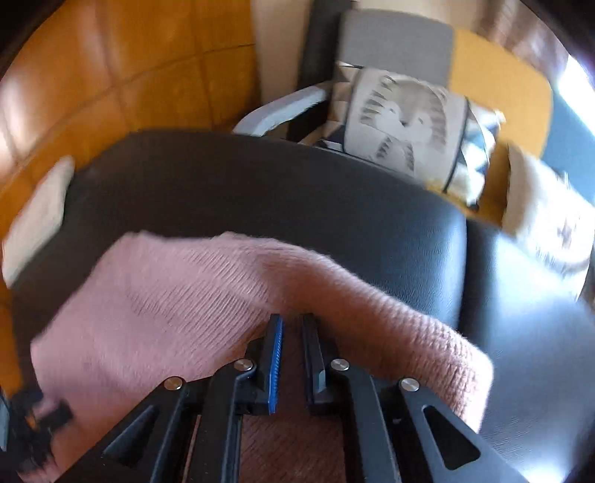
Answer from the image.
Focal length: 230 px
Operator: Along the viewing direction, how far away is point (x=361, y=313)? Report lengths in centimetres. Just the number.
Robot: 10.6
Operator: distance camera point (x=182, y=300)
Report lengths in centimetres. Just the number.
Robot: 13.7
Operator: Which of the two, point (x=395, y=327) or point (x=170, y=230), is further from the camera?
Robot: point (x=170, y=230)
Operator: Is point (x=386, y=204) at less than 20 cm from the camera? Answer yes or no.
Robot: no
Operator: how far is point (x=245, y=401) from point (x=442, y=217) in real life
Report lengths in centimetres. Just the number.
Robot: 30.8
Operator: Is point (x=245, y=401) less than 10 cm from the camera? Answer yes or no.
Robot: yes
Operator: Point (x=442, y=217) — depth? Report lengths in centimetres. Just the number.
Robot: 25.6
